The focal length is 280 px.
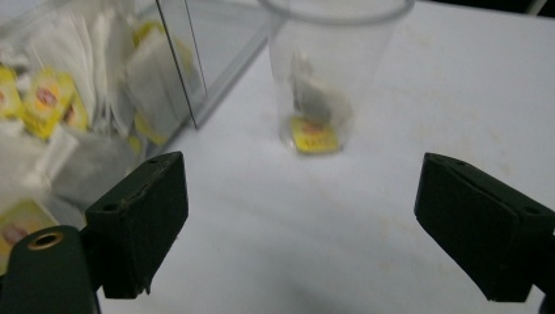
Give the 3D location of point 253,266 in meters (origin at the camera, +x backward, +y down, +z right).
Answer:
(-0.144, 0.055, -0.012)

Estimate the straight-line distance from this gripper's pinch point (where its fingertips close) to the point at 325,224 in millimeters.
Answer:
57

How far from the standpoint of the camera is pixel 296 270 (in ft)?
0.47

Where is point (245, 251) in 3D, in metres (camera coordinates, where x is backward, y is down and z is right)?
(-0.149, 0.049, -0.016)

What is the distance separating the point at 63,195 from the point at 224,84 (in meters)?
0.14

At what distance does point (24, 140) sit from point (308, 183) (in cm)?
14.6

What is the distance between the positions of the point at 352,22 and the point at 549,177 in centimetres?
16.9

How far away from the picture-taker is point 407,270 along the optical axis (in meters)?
0.14

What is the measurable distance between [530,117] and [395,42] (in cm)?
12.8

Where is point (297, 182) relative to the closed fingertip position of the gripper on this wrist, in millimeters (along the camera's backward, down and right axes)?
(-63, 7, 4)

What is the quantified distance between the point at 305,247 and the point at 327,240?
0.01 meters

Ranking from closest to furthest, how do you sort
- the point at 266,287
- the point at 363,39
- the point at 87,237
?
the point at 87,237 < the point at 363,39 < the point at 266,287

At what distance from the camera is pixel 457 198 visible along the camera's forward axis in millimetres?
78

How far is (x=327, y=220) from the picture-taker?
0.16m

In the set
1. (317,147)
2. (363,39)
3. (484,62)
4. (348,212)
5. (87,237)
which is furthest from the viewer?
(484,62)

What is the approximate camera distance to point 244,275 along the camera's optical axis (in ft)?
0.46

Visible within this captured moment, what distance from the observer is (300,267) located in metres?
0.14

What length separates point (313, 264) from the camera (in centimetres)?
14.4

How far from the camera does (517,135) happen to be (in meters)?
0.20

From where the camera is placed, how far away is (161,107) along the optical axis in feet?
0.55

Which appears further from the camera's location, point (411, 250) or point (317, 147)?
point (317, 147)

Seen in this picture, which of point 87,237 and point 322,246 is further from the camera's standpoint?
point 322,246

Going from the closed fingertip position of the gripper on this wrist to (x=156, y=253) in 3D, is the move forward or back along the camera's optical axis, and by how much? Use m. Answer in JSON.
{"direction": "back", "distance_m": 0.038}

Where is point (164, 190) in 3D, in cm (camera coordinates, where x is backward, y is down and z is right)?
(-8.0, 0.9, -3.1)

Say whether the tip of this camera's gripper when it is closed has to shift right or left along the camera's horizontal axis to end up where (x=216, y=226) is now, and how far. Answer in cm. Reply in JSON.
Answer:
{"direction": "left", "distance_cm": 4.2}

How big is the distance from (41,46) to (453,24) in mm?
356

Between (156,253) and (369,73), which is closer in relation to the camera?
(156,253)
